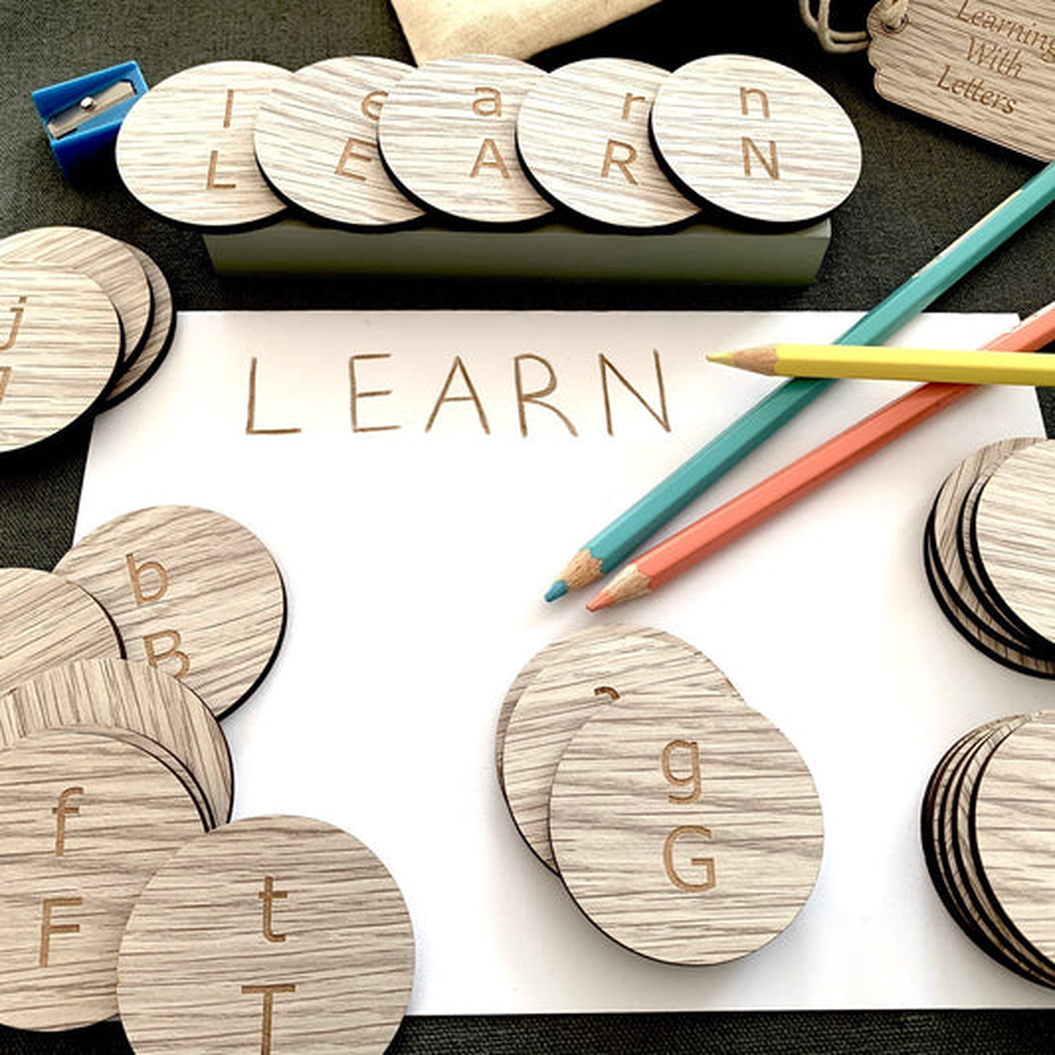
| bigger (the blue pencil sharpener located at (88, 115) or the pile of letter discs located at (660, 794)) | the pile of letter discs |
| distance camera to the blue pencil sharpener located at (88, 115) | 36.6 cm |
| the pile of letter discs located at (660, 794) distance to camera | 29.3 cm |
